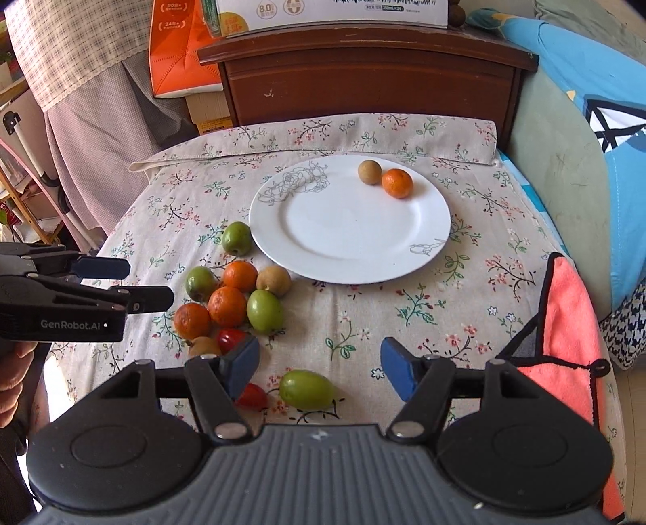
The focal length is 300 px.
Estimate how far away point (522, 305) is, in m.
0.223
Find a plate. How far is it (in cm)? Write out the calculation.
Pixel: (323, 242)
Opposite edges: (248, 219), (450, 219)
Apparent size = 450 - 248 = 202 px
Actual size ≈ 20.0 cm
Distance from the camera = focal length · actual size / apparent size = 300 · 20.0 / 202 = 29.7 cm
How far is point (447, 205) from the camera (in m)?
0.312
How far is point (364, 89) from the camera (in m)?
0.366
